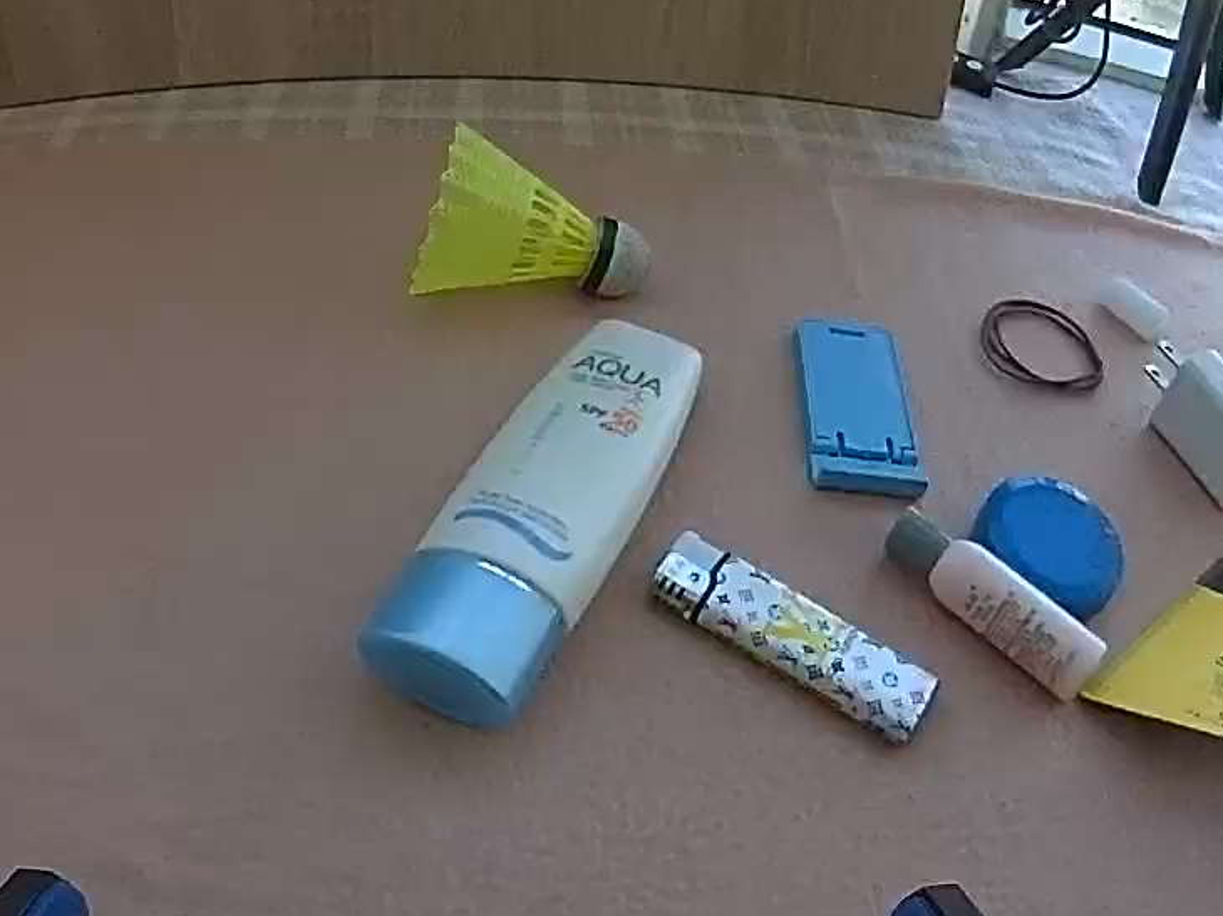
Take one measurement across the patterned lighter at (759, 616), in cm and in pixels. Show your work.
Actual size ≈ 8.2 cm
Endpoints: (660, 557), (923, 714)
Size in pixels = √((923 − 660)² + (714 − 557)²) = 306 px
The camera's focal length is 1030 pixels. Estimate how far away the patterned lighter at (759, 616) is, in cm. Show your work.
Depth = focal length × actual size ÷ size in pixels = 1030 × 8.2 ÷ 306 = 27.6 cm
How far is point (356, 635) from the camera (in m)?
0.273
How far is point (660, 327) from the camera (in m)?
0.345
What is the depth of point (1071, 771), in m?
0.248
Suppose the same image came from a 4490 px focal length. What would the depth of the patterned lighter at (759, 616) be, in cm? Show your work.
Depth = focal length × actual size ÷ size in pixels = 4490 × 8.2 ÷ 306 = 120.3 cm
